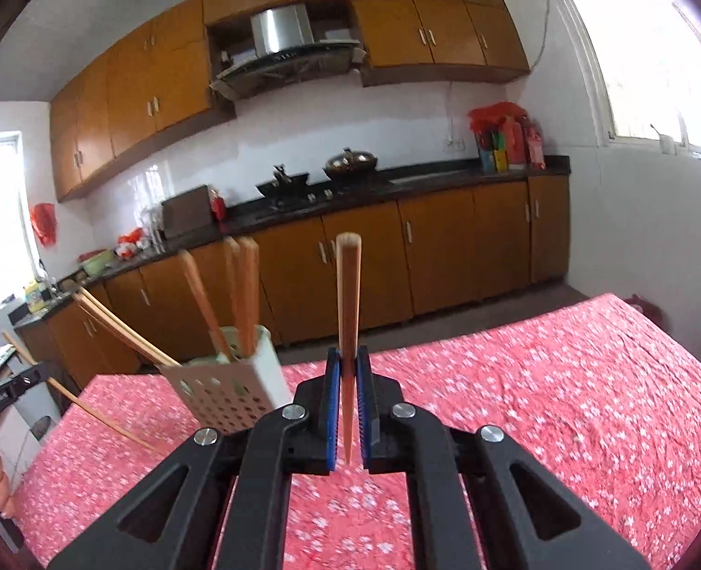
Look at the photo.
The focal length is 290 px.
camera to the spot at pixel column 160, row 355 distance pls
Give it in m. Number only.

0.250

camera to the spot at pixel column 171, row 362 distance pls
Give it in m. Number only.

0.254

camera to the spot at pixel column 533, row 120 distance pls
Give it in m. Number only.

1.438

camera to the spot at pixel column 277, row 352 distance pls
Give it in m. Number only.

1.598

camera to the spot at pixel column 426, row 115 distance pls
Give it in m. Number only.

1.655

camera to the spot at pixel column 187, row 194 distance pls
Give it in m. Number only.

1.691

